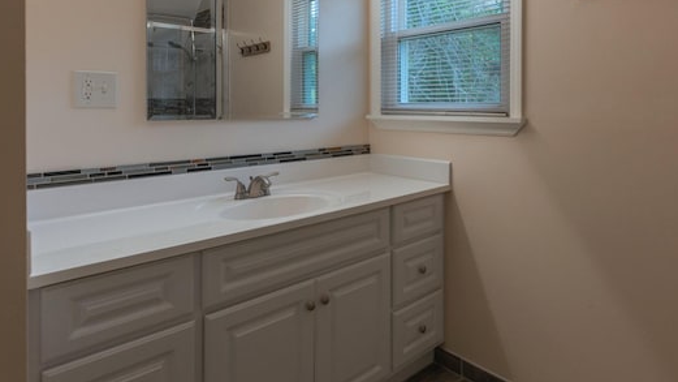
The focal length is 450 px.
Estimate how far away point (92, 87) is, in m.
1.478
